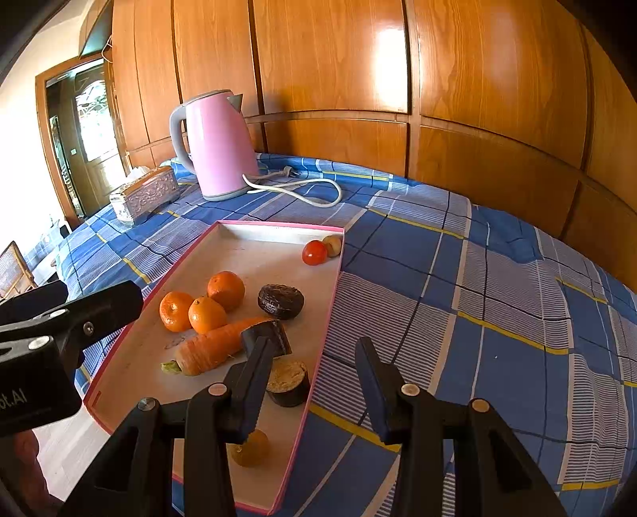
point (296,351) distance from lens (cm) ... 21
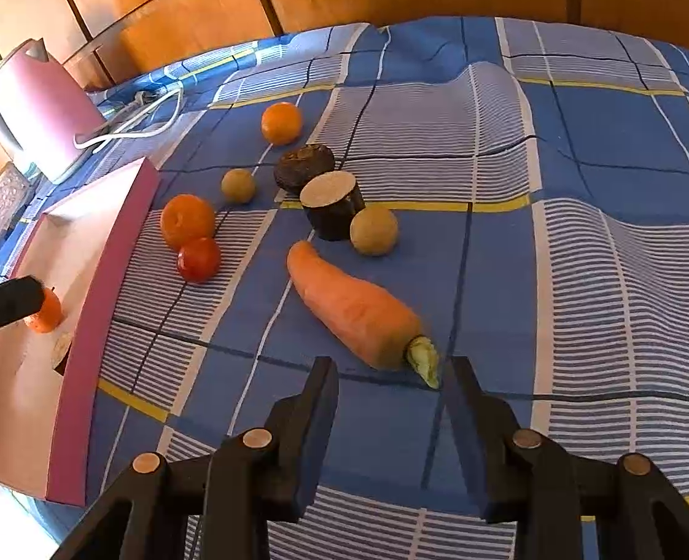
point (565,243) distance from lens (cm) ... 16
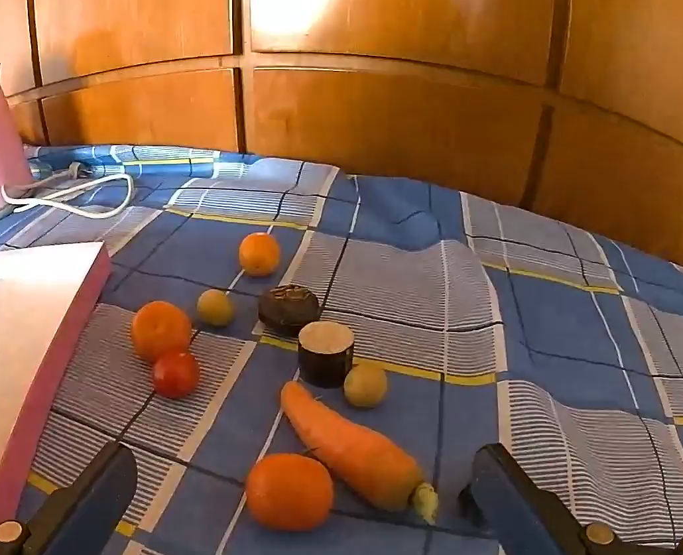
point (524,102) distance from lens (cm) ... 44
